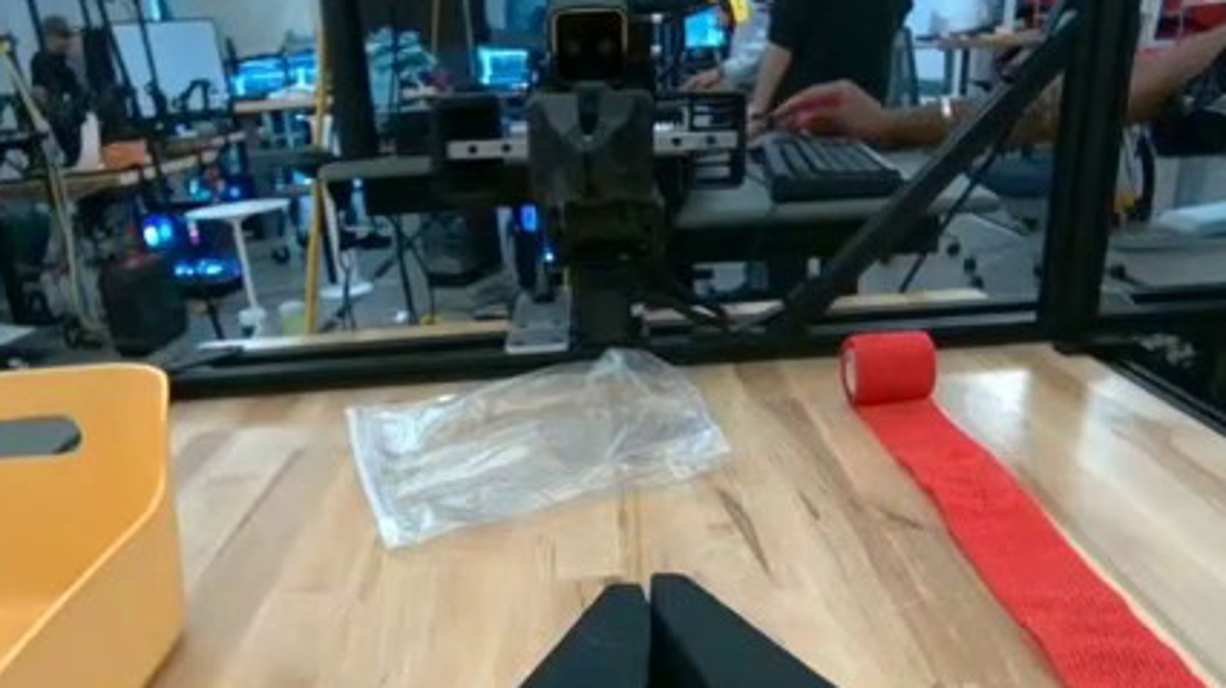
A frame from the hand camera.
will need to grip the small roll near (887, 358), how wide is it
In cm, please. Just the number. 6.3
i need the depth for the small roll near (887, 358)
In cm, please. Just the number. 64.1
